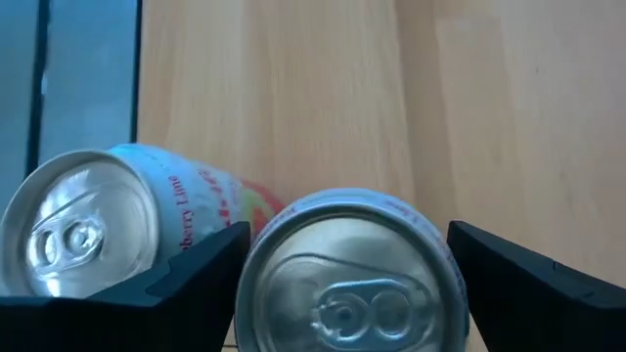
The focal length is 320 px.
(1) Is the fingertip distance to the pink can at (x=348, y=292) shorter than 7.3 centimetres? (Y/N)
Solution: Y
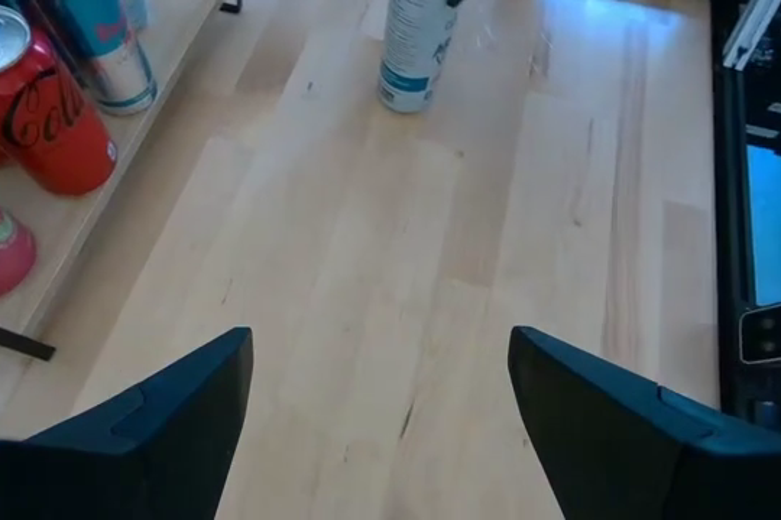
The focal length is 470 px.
(2) Is the fingertip distance to the can shorter than 60 centimetres? (Y/N)
Solution: Y
